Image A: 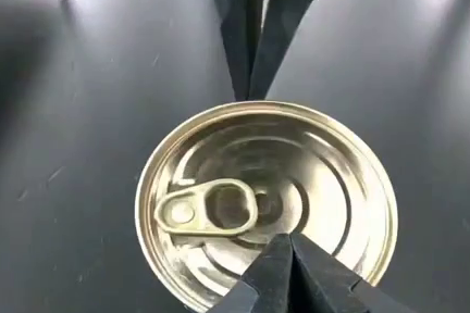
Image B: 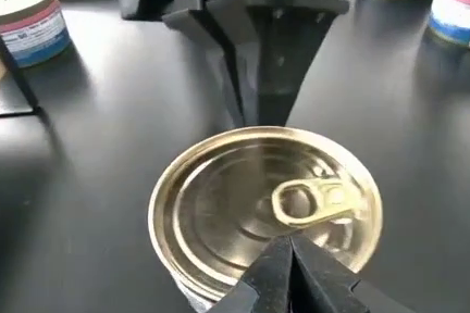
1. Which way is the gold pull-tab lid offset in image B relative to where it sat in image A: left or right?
right
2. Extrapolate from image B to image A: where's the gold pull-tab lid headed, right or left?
left
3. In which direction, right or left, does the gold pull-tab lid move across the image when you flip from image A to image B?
right
